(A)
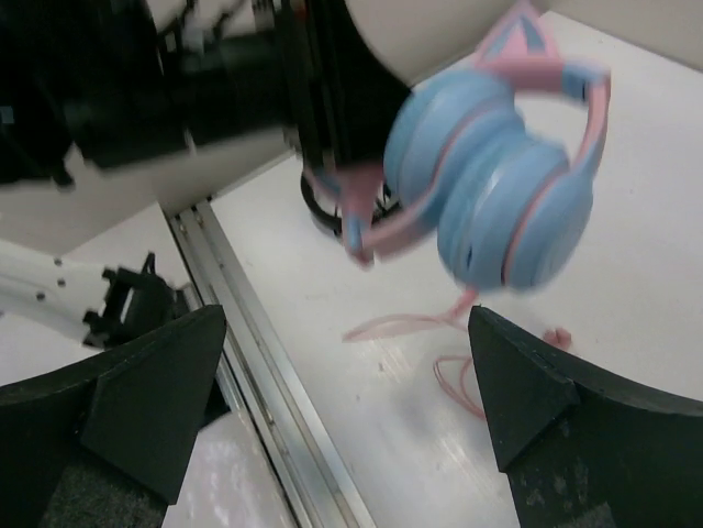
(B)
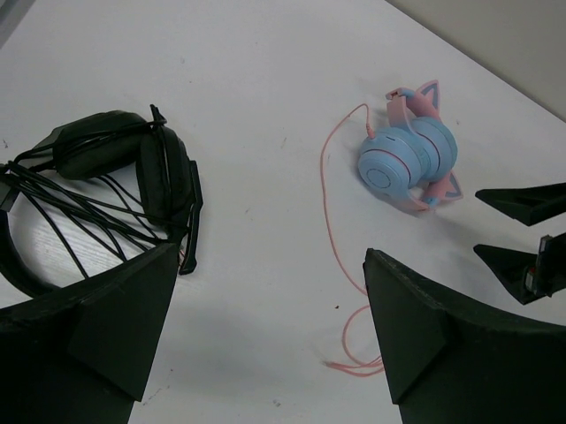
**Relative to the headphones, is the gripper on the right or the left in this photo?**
Left

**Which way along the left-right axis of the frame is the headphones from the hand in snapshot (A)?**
Right

